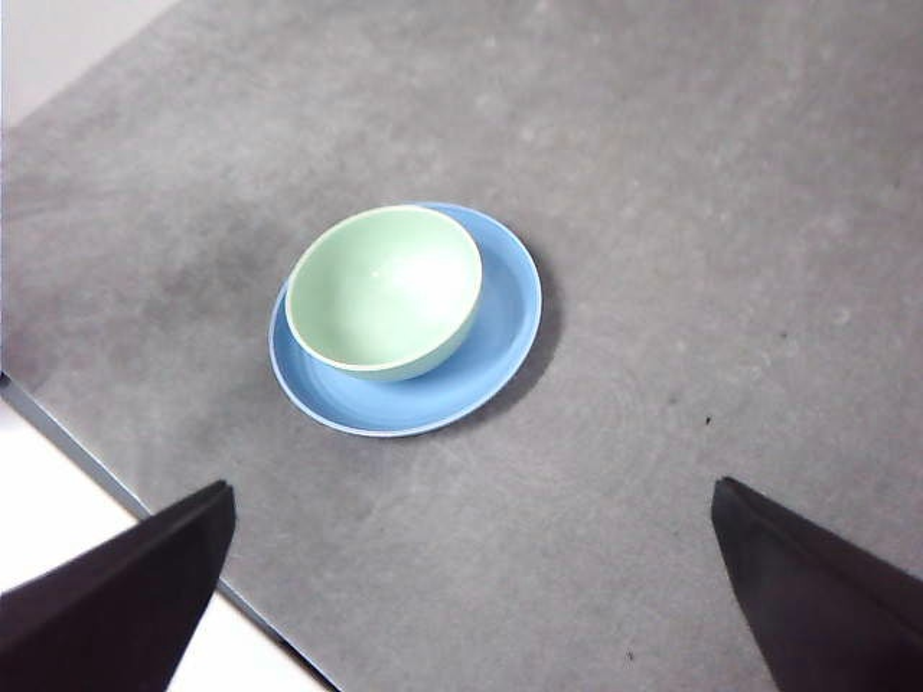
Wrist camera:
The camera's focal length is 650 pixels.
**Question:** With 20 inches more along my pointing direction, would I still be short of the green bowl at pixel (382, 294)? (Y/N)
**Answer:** N

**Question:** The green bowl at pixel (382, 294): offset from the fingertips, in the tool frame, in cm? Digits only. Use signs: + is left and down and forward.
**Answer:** +6.7, +6.9, +36.1

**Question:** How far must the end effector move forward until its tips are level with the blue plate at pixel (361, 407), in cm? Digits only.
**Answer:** 30.0

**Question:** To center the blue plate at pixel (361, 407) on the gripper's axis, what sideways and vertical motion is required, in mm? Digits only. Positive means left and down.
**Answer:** +78, +132

